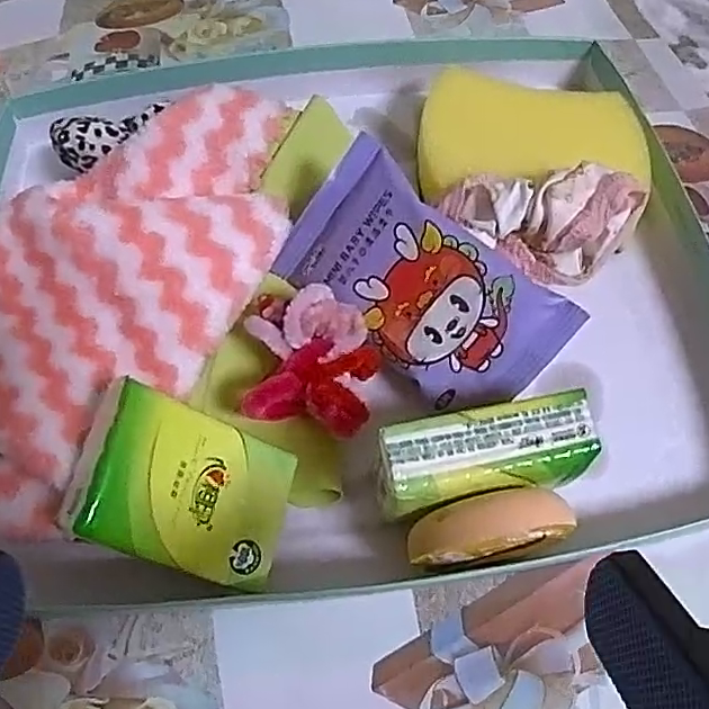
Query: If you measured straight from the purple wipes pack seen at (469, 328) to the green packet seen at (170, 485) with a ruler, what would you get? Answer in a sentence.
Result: I'd say 107 millimetres.
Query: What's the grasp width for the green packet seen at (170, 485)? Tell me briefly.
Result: About 46 millimetres.
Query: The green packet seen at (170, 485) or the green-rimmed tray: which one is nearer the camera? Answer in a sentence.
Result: The nearer one is the green packet.
